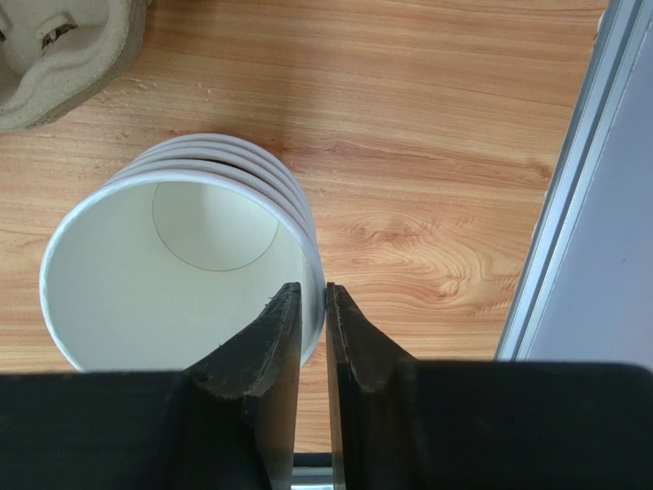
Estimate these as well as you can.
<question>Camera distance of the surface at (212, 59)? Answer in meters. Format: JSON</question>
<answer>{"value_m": 0.241}</answer>
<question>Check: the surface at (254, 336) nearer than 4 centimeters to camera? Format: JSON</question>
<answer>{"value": false}</answer>
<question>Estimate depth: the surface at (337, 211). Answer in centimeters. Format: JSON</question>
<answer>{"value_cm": 28.8}</answer>
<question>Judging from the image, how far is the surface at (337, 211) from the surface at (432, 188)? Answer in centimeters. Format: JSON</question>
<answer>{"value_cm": 6.4}</answer>
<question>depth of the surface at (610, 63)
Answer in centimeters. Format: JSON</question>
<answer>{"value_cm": 28.3}</answer>
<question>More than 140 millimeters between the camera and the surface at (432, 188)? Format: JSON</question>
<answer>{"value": true}</answer>
